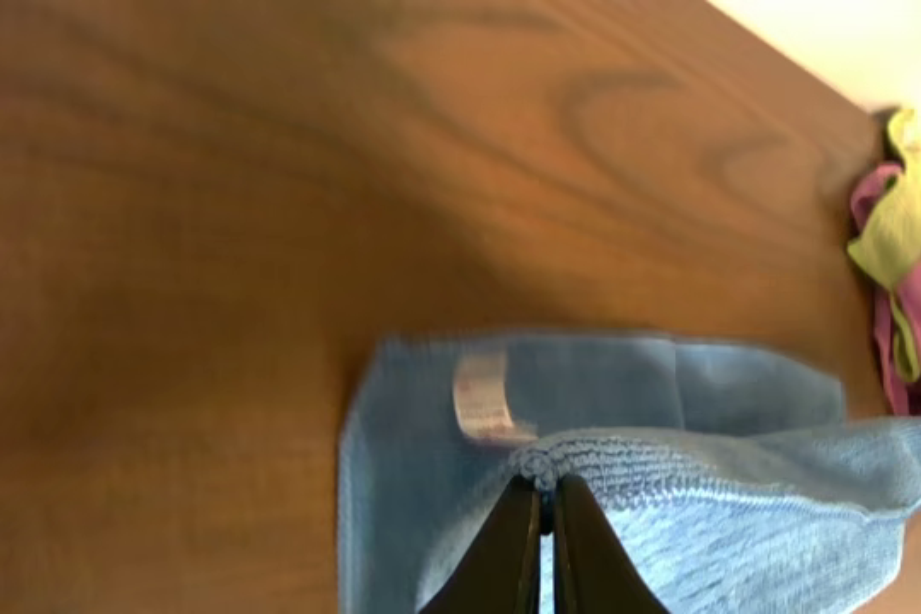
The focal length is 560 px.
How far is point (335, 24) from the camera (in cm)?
17.2
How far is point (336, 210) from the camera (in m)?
0.16
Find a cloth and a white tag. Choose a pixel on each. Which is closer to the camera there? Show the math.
Cloth: pixel (712, 418), depth ~ 26.3 cm
White tag: pixel (483, 417), depth ~ 18.4 cm
Comparison: 18.4 < 26.3
Closer to the camera: white tag
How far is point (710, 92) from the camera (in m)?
0.31
